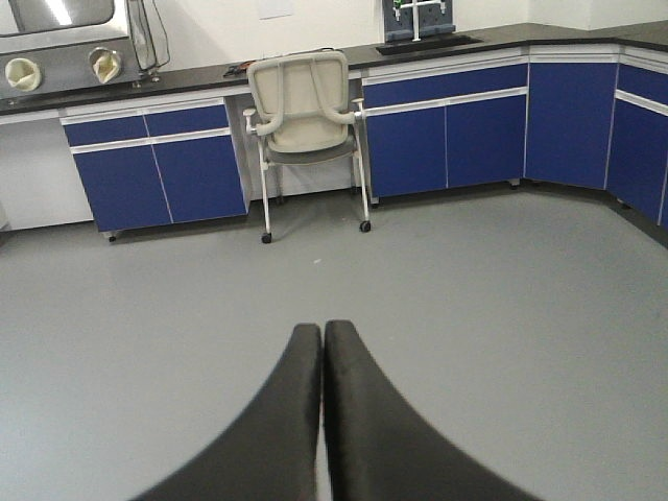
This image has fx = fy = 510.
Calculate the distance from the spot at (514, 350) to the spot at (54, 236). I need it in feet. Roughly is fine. 8
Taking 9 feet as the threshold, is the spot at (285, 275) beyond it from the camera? No
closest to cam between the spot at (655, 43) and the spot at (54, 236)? spot at (655, 43)
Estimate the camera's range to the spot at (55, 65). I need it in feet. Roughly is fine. 8
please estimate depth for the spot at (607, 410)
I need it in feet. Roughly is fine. 4
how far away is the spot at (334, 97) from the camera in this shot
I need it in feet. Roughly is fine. 7
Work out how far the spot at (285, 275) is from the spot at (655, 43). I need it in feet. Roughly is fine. 5
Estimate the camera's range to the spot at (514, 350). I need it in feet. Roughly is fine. 5
